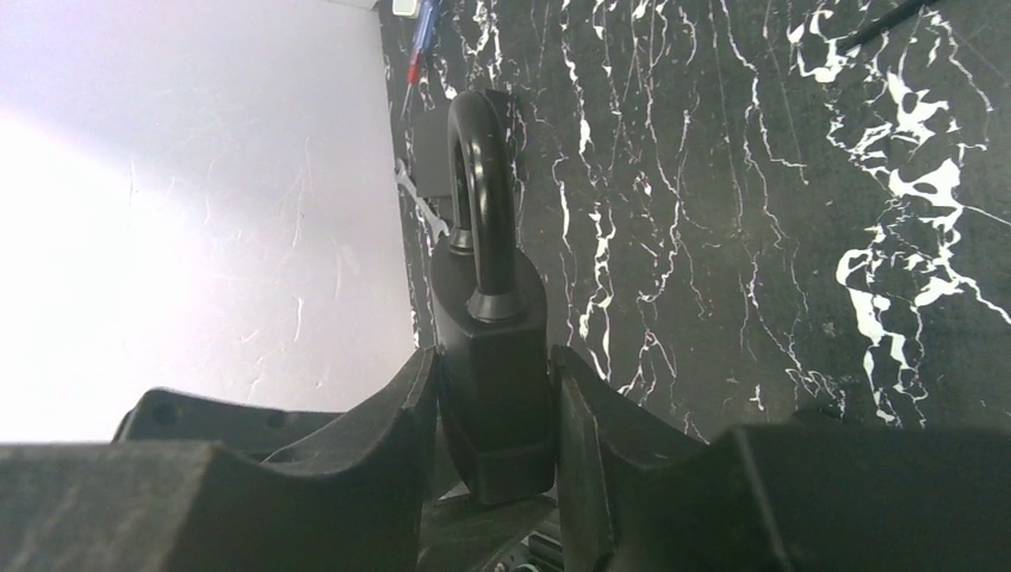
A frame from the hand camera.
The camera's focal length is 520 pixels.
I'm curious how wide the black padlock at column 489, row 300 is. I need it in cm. 2.6
